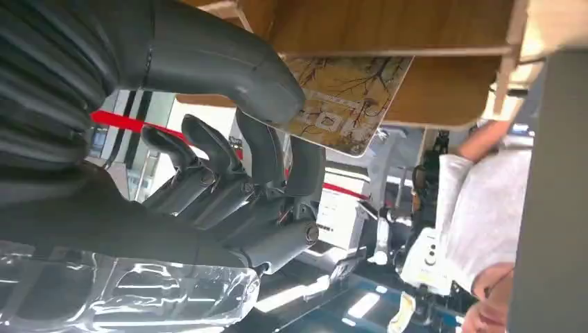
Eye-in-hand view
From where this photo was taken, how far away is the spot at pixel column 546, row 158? around 22cm
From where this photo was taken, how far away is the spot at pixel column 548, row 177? around 21cm
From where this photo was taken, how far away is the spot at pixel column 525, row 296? around 19cm
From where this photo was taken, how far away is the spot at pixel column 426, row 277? around 180cm
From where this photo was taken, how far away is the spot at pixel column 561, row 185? around 21cm
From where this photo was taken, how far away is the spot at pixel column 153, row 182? around 284cm
